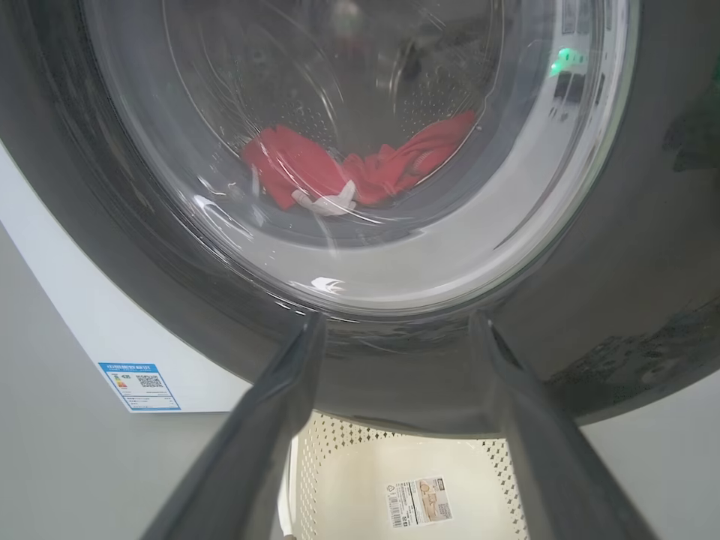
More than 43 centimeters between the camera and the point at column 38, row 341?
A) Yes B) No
A) Yes
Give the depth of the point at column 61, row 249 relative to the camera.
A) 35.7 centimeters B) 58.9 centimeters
A) 35.7 centimeters
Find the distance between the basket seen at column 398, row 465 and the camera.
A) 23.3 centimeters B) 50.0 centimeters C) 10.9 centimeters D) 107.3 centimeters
B) 50.0 centimeters
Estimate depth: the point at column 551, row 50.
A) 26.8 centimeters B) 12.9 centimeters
A) 26.8 centimeters
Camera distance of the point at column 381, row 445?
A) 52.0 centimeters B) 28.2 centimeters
A) 52.0 centimeters
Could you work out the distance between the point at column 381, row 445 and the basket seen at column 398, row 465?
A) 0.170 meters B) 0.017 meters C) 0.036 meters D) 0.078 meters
C) 0.036 meters
